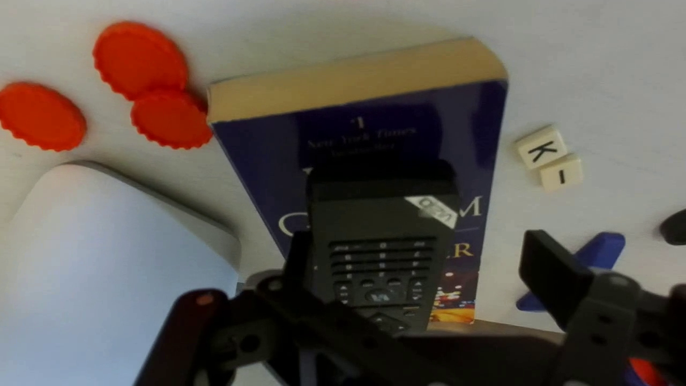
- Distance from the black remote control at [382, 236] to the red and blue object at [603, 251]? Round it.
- They're about 7 in apart.
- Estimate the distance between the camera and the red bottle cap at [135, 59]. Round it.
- Close to 6 in.
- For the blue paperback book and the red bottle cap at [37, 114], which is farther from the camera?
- The more distant is the red bottle cap.
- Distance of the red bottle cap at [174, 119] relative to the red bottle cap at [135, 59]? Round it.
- That's roughly 1 in.
